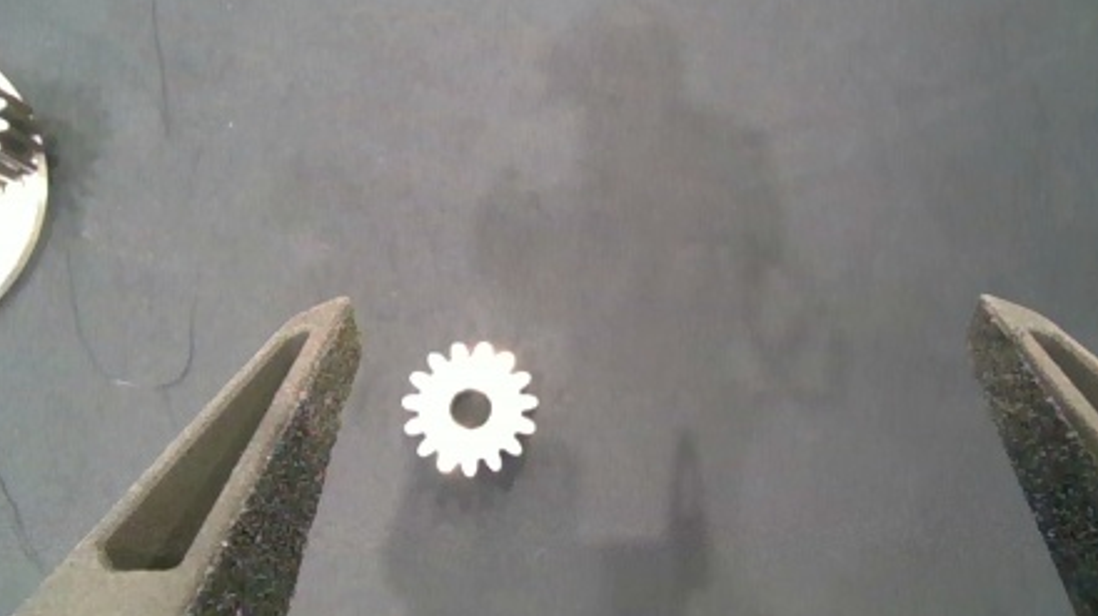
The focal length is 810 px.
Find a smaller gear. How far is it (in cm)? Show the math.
Location: (467, 400)
Edge pixels: (417, 447), (517, 372)
Apparent size = √((517 − 417)² + (447 − 372)²) = 125 px
True size ≈ 4.6 cm
Distance = focal length × true size ÷ apparent size = 810 × 4.6 ÷ 125 = 29.8 cm
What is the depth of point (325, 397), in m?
0.113
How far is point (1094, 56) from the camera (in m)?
0.383
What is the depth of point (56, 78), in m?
0.328
